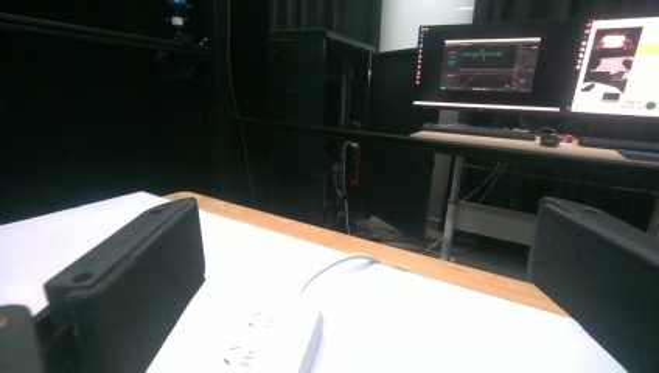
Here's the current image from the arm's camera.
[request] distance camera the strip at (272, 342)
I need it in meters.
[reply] Looks like 0.266 meters.
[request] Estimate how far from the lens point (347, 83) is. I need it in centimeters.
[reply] Roughly 188.7 centimeters from the viewpoint.
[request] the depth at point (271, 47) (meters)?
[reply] Close to 1.633 meters.
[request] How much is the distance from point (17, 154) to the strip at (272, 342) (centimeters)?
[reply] Roughly 119.4 centimeters in a straight line.
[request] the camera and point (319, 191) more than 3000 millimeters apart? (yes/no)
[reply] no
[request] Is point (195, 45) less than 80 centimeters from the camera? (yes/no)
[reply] no
